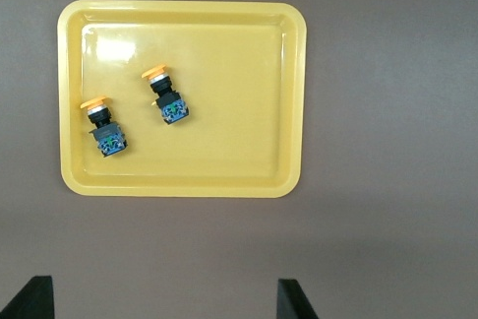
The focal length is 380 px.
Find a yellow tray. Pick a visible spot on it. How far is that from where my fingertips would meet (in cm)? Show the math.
Where the fingertips would meet: at (169, 286), depth ~ 16.4 cm
Yellow tray: at (234, 55), depth ~ 53.9 cm
Ahead = object depth - fingertip depth = 53.9 - 16.4 = 37.5 cm
Right of the fingertips ~ 6.8 cm
Down from the fingertips ~ -19.1 cm
Straight-line distance = sqrt(ahead**2 + right**2 + down**2) = sqrt(37.5**2 + 6.8**2 + (-19.1)**2) = 42.6 cm
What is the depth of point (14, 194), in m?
0.560
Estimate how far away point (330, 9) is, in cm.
53.2
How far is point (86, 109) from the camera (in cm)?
54.4
